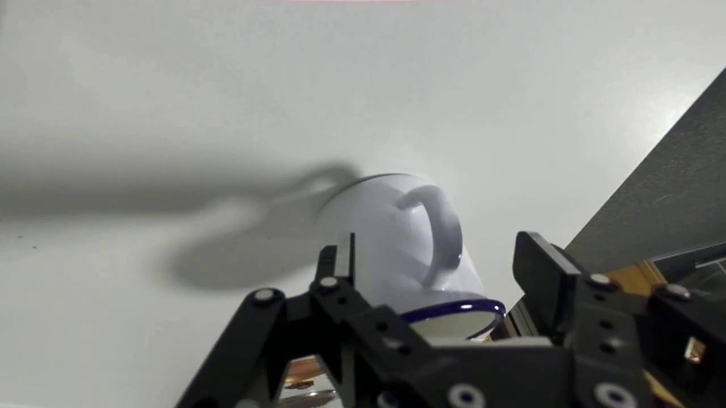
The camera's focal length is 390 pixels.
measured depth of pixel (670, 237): 145.5in.
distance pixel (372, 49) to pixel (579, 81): 4.5in.
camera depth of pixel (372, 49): 5.8in.
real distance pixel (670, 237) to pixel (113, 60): 185.6in.
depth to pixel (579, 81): 7.6in.
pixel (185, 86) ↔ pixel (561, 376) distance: 5.7in.
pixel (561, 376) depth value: 3.1in.
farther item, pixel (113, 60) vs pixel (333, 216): Pixel (333, 216).
